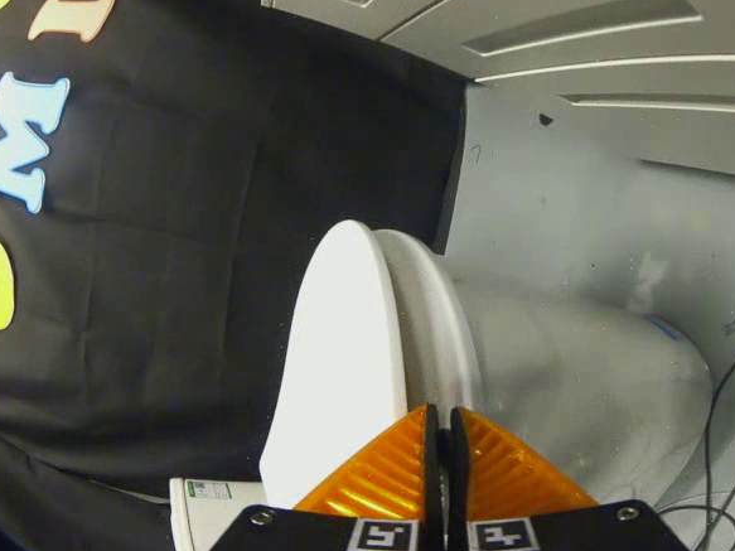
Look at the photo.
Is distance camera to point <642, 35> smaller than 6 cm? No.
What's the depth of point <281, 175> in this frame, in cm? 99.2 cm.
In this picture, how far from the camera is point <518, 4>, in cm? 18.1 cm.
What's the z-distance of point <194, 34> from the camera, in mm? 853 mm.
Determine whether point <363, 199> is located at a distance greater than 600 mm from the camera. Yes.
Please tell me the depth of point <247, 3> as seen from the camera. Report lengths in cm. 86.9 cm.
